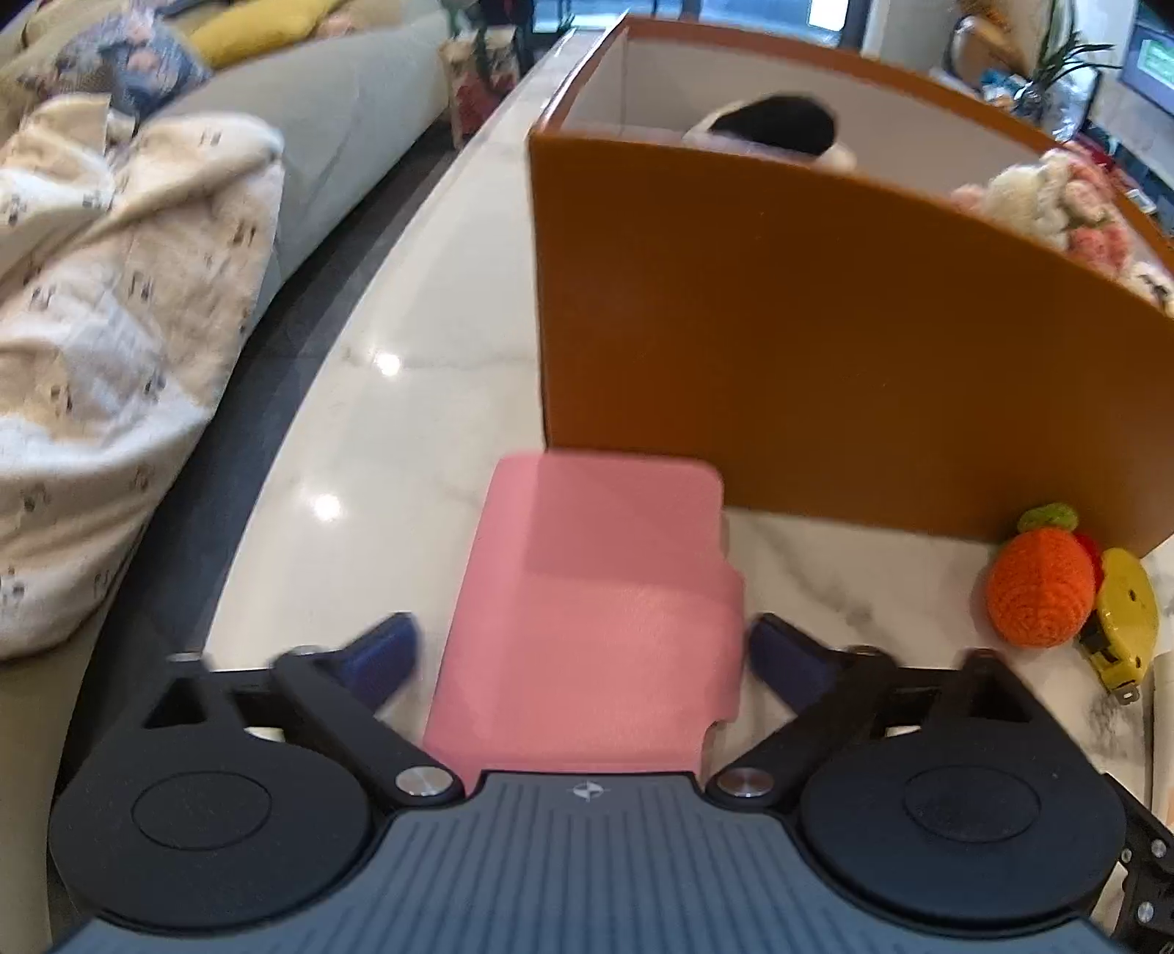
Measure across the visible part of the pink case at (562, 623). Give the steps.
Real size ≈ 6.9 cm
Edge pixels: (454, 616), (743, 637)
Size in pixels = √((743 − 454)² + (637 − 616)²) = 290 px
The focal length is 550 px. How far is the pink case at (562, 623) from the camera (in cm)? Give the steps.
Distance from the camera = focal length × real size / size in pixels = 550 × 6.9 / 290 = 13.1 cm
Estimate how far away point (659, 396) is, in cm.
12.9
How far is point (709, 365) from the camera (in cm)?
11.8
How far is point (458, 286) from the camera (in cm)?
22.0
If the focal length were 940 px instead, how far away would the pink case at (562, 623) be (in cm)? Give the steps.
Distance from the camera = focal length × real size / size in pixels = 940 × 6.9 / 290 = 22.4 cm
